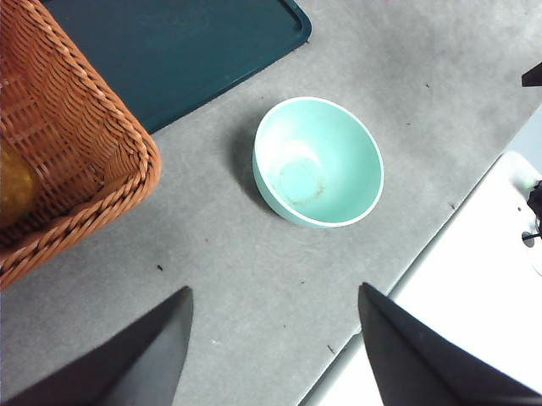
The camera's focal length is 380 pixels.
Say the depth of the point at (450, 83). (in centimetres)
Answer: 50.5
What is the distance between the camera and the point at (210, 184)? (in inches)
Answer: 13.5
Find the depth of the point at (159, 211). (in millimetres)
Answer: 320
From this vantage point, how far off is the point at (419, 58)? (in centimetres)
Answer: 50.1
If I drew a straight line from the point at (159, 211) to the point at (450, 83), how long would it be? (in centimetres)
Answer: 40.8
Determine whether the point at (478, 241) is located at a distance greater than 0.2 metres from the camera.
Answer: yes
